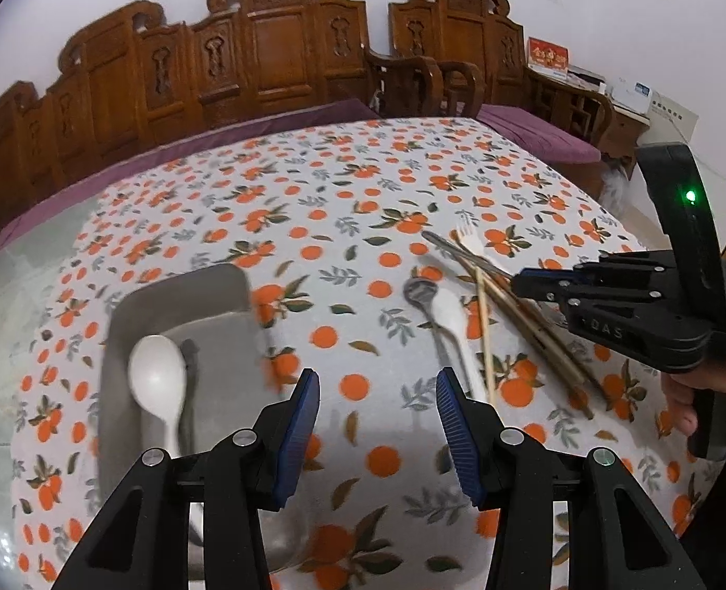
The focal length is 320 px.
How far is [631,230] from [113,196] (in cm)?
206.9

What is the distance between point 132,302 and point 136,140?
116.7 centimetres

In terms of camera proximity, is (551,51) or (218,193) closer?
(218,193)

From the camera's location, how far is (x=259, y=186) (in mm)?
420

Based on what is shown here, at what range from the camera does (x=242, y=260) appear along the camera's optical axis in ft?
1.022

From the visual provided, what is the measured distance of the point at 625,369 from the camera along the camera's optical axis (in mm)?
212

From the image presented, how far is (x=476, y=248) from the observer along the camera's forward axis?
12.41 inches

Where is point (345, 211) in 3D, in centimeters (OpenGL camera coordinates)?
(-2.1, 9.8, -36.7)

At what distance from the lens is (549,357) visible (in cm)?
22.8

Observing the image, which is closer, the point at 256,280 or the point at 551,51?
the point at 256,280

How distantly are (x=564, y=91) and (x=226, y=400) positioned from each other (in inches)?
61.76

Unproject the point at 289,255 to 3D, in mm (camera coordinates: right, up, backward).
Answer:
(-73, 39, -313)

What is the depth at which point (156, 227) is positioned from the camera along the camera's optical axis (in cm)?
36.7

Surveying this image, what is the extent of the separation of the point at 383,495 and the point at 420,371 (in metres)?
0.094

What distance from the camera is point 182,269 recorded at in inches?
12.04

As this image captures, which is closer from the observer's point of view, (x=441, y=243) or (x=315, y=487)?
(x=315, y=487)

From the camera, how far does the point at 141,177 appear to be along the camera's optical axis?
489 millimetres
